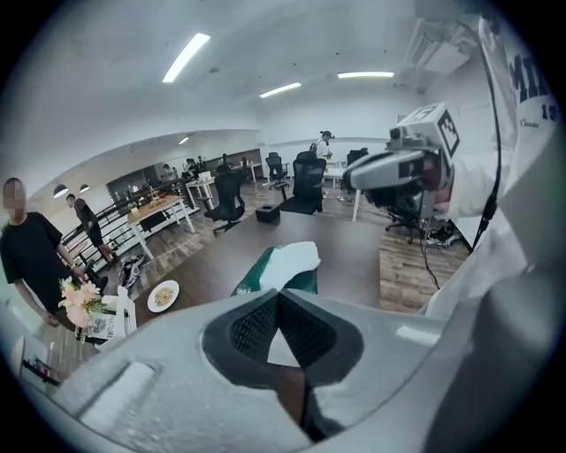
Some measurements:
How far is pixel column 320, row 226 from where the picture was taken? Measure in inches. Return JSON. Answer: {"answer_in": 27.6}
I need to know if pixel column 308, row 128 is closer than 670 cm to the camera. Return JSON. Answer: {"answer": true}
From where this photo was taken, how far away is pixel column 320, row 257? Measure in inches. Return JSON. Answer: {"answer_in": 20.0}
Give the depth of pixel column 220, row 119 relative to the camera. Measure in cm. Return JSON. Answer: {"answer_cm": 321.6}
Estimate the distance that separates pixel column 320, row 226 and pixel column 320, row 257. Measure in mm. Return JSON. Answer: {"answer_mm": 237}
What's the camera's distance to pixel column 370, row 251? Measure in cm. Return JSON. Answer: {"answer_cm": 47.9}
